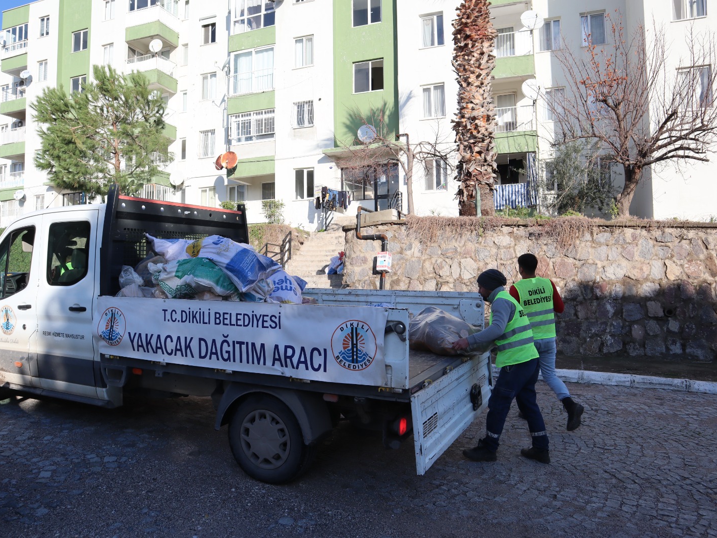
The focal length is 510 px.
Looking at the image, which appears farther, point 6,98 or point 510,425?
point 6,98

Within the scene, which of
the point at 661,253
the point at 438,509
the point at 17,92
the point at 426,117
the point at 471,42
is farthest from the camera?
the point at 17,92

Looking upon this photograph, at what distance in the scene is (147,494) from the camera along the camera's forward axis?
3.76 metres

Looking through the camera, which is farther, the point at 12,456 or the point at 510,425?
the point at 510,425

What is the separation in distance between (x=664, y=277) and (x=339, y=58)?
1855cm

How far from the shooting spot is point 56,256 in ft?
17.1

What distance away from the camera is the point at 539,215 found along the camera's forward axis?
12.5 meters

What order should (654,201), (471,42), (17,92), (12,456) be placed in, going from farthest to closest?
1. (17,92)
2. (654,201)
3. (471,42)
4. (12,456)

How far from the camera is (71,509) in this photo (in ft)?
11.5

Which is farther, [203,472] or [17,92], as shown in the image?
[17,92]

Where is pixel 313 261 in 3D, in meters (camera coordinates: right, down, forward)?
(-1.54, -0.25, 17.18)

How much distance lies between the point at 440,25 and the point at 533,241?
15602 mm

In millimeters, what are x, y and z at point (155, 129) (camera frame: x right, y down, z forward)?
(-9698, -6644, 24023)

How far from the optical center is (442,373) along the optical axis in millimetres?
3807

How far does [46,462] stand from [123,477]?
827 mm

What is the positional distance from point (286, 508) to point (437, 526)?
105 centimetres

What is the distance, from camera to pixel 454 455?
470cm

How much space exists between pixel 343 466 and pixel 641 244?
25.1 ft

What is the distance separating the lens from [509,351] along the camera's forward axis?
14.6 ft

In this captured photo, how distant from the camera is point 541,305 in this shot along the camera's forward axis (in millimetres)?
5156

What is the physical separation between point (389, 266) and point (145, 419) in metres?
5.68

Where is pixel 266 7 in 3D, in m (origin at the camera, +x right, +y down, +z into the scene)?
(-4.69, -13.26, 25.67)

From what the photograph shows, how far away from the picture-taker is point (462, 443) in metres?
5.00
